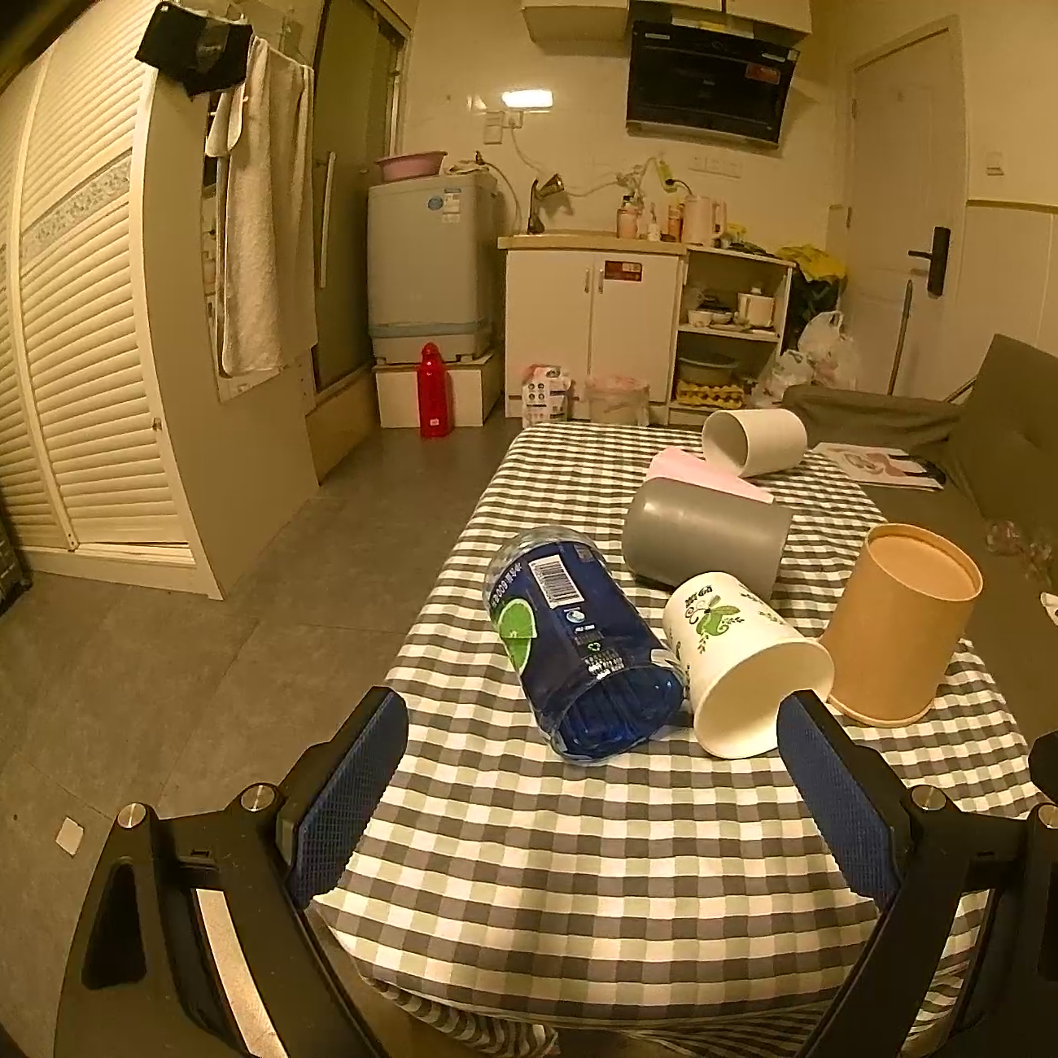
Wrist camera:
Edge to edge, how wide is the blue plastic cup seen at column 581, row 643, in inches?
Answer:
2.4
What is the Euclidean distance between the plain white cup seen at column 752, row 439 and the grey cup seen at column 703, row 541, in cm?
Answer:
21.3
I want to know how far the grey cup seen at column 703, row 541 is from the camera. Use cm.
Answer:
29.9
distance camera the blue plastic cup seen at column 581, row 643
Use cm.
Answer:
20.3
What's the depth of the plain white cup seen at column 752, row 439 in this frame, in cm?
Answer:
46.1
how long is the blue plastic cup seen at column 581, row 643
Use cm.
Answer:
12.2
